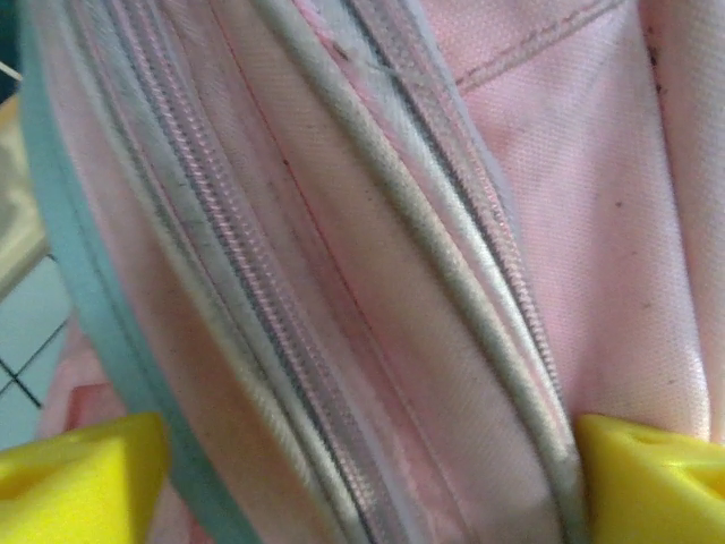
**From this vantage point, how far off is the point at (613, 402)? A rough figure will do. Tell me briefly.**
I'd estimate 4 inches.

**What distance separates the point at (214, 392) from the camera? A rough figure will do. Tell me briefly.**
Roughly 3 inches.

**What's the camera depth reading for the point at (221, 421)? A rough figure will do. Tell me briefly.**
The point at (221, 421) sits about 3 inches away.

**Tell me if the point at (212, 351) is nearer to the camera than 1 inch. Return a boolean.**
False

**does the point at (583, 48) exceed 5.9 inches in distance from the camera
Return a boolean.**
False

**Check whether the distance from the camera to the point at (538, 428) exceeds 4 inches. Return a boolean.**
False

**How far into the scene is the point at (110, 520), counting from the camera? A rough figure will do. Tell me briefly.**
3 inches or so.

